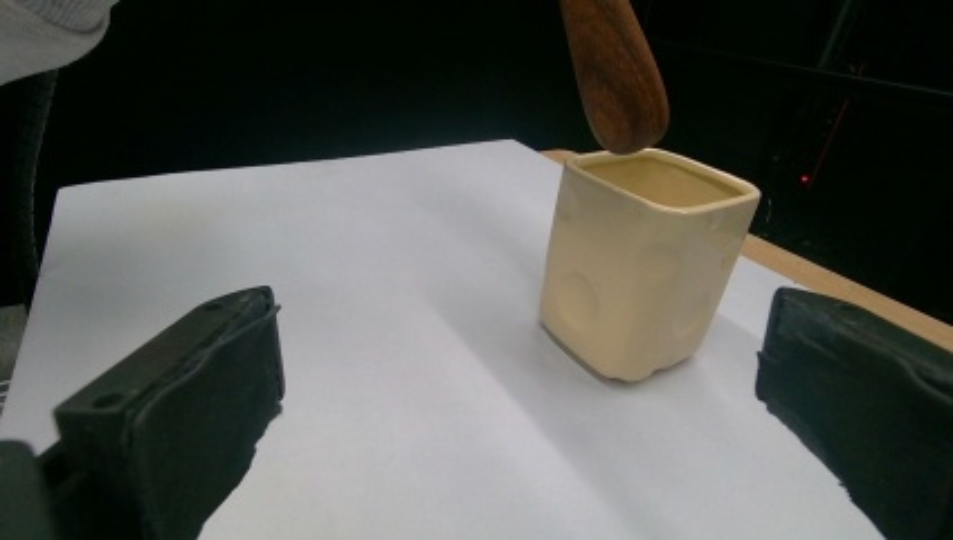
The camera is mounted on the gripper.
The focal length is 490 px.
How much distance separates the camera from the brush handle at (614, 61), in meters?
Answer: It's 0.187 meters away.
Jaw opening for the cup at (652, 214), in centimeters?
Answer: I'd put it at 9.7 centimeters.
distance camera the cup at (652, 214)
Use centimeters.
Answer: 22.0 centimeters or so.
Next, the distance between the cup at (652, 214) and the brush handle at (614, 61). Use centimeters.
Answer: Straight line: 6.9 centimeters.
